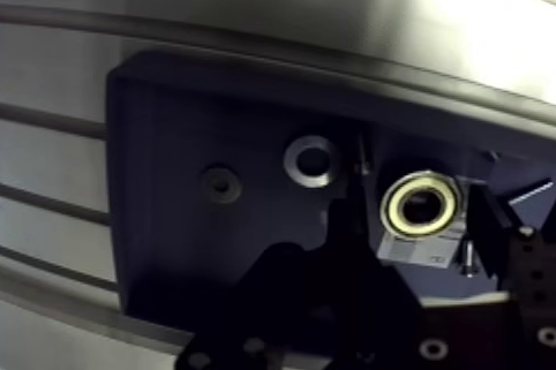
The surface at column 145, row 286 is 0.7 inches above the work surface.
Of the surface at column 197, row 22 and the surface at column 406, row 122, the surface at column 406, row 122 is higher.
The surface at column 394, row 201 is 0.7 inches above the work surface.
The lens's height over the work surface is 6.4 inches.
